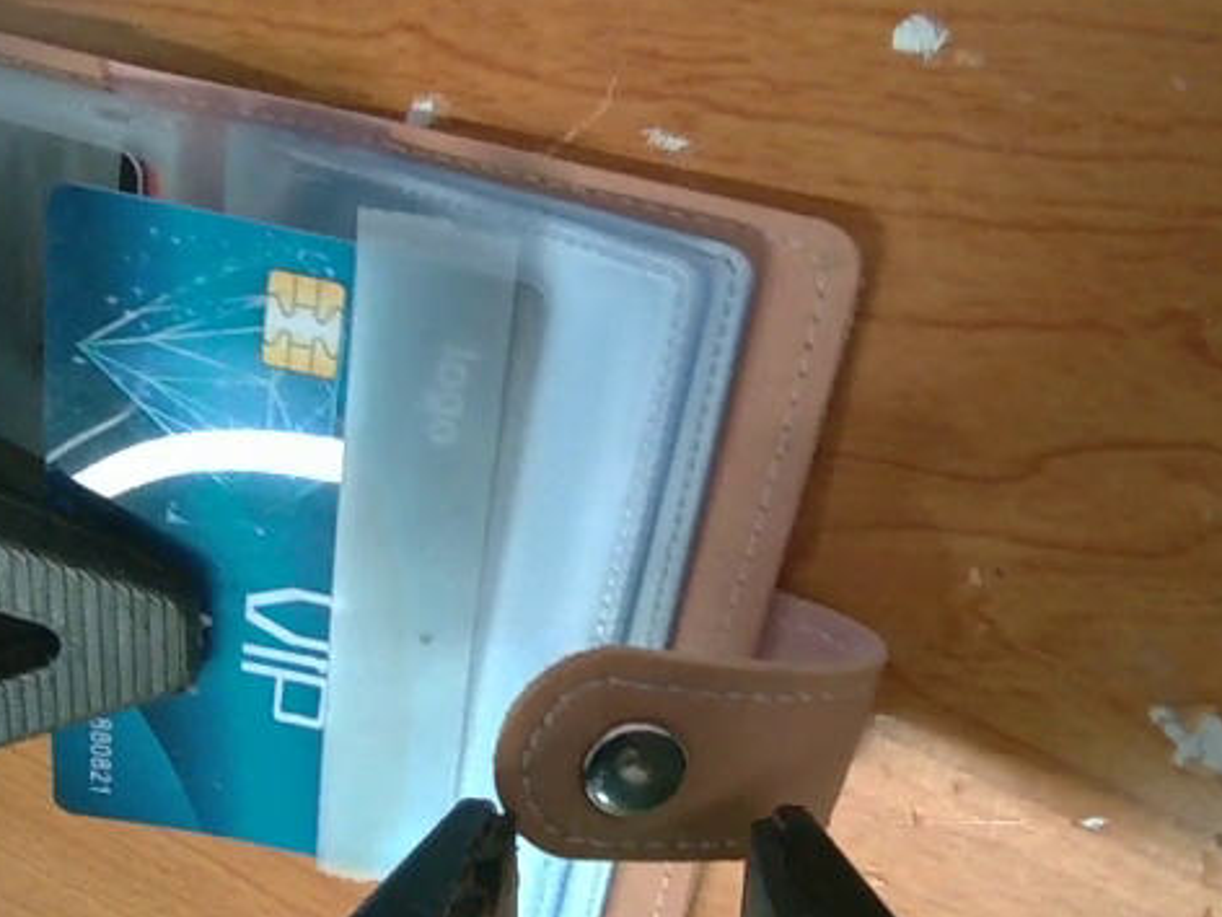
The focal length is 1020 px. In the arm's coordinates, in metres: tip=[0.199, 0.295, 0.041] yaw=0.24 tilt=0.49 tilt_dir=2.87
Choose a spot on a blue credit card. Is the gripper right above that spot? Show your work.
Blue credit card: at (198, 325)
Spot straight below the gripper: (641, 845)
Gap right in the image ≈ -0.054 m
Gap up in the image ≈ 0.047 m
Image right, in the arm's axes = (cos(yaw), sin(yaw)) = (cos(0.24), sin(0.24)) = (0.971, 0.238)
Image up, in the arm's axes = (-sin(yaw), cos(yaw)) = (-0.238, 0.971)
Move = gap right × image right + gap up × image up = -0.054 × (0.971, 0.238) + 0.047 × (-0.238, 0.971) = (-0.064, 0.033) m
New position = tip + move = (0.199, 0.295) + (-0.064, 0.033) = (0.135, 0.328) m
Length of the move = √((-0.064)² + 0.033²) = 0.072 m
Lined up (within 0.02 m)? 0.072 ≥ 0.02, so no
